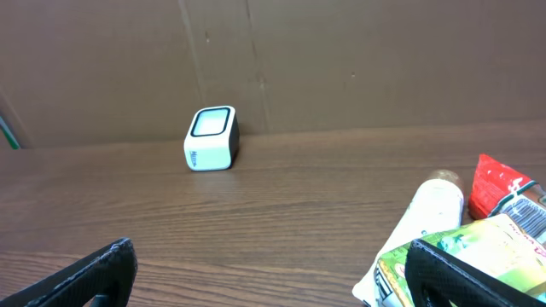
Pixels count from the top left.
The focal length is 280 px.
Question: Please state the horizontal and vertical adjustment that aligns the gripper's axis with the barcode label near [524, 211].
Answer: Right: 24.3 cm, down: 9.0 cm

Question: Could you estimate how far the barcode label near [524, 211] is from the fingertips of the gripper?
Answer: About 29.7 cm

